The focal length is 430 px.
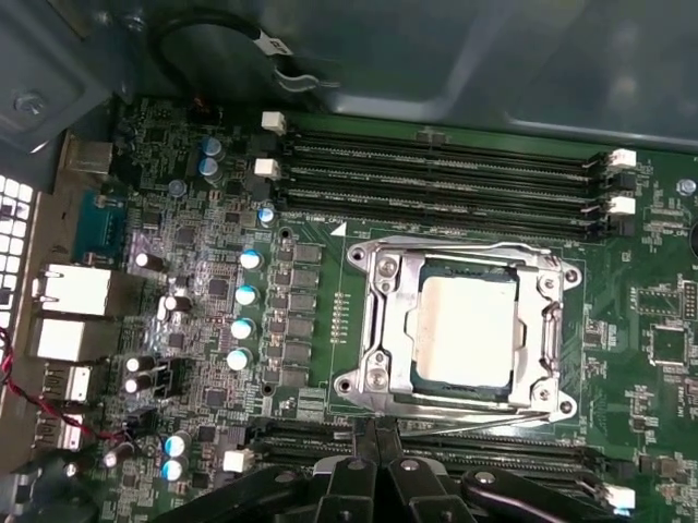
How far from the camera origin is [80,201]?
6.89 inches

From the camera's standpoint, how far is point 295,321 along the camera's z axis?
0.588ft

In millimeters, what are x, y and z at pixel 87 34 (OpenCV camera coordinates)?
(-78, -70, 128)

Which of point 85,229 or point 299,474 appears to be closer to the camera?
point 299,474

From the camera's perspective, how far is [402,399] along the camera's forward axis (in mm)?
181

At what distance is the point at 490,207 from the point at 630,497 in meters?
0.126

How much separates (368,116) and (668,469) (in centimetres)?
20.2

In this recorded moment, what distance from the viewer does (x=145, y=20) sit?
0.466 feet

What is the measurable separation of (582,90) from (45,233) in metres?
0.208

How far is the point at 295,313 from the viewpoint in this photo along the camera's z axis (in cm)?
18.5

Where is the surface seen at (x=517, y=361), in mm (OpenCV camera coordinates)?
(71, 39, 179)

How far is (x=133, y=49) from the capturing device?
153 millimetres

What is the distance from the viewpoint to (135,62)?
15.8 centimetres

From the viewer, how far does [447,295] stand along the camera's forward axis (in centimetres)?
18.1

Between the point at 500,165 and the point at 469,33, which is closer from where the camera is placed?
the point at 469,33

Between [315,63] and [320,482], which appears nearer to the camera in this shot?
[320,482]

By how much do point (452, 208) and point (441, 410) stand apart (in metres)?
0.088

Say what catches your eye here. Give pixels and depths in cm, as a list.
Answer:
- cpu (468, 329): 18.0 cm
- motherboard (195, 284): 18.7 cm
